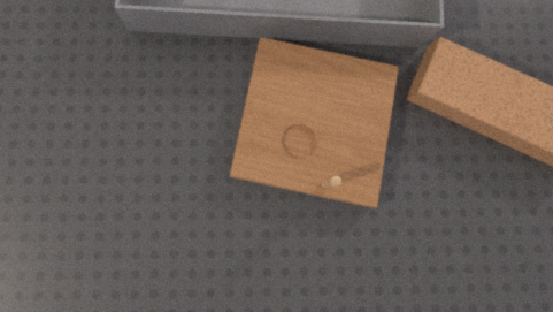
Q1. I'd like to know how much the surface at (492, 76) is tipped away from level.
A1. 0°

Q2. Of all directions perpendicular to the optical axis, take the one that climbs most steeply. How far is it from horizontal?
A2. 8°

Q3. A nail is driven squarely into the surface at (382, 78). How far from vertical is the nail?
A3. 0°

